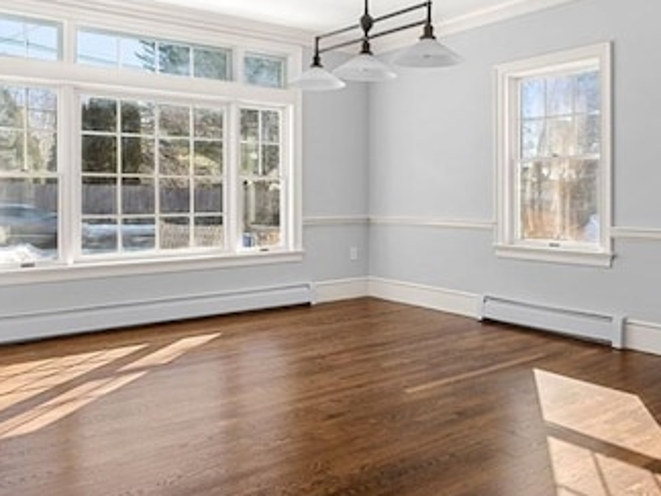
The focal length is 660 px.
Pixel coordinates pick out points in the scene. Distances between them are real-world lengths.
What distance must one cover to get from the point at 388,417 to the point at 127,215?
10.2 ft

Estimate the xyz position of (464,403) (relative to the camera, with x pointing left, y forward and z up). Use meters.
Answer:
(-0.71, 3.53, -0.81)

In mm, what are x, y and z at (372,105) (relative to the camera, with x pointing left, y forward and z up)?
(-439, 6704, 1479)

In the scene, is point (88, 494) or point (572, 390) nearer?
point (88, 494)

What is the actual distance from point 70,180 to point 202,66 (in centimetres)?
152

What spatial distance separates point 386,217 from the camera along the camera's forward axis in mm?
6648

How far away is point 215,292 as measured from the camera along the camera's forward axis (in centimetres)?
591

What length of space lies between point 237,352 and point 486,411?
75.7 inches

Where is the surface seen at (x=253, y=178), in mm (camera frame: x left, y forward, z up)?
(702, 6176, 658)

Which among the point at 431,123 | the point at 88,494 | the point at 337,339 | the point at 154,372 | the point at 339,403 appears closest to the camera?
the point at 88,494

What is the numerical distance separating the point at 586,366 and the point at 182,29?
163 inches

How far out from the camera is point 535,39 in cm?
506

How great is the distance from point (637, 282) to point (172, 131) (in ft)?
12.7

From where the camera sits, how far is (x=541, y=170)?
5.23 m

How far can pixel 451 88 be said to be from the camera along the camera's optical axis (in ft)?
19.1

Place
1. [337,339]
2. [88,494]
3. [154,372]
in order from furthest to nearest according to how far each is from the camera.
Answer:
[337,339] → [154,372] → [88,494]

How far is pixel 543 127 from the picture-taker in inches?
204

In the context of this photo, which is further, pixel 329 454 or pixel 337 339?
pixel 337 339

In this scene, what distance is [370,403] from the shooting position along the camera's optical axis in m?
3.55

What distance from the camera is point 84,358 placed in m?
4.54

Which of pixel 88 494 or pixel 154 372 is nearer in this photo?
pixel 88 494

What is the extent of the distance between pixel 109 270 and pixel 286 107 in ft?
7.28

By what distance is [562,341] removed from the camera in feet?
15.8
